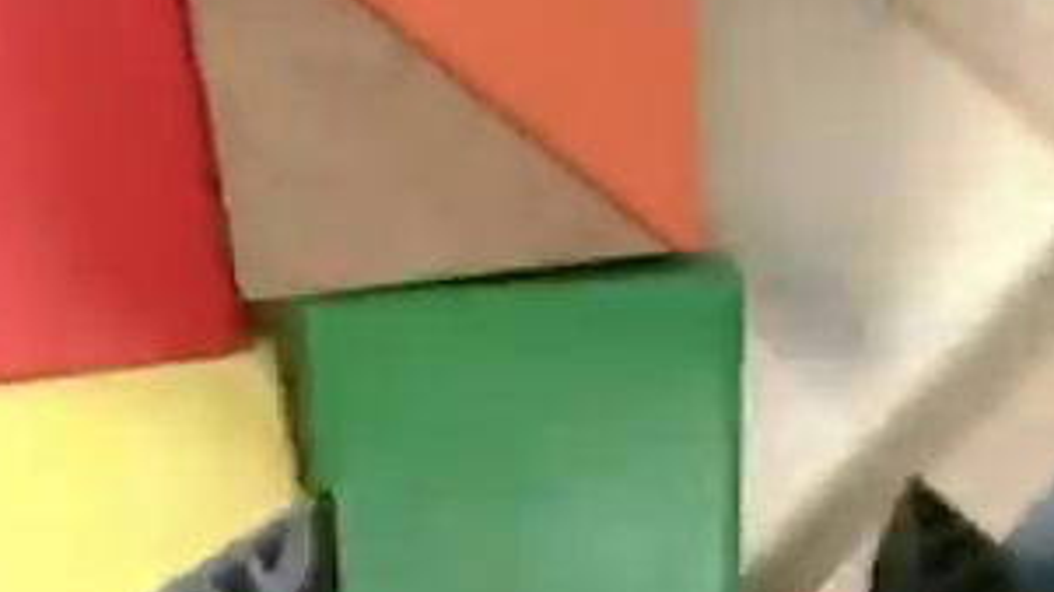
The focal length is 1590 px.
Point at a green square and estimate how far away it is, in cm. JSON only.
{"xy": [519, 436], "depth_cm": 12.1}
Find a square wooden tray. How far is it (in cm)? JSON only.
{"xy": [985, 222], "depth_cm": 12.3}
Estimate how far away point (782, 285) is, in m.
0.12
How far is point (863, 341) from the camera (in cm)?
12.6
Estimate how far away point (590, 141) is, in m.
0.11
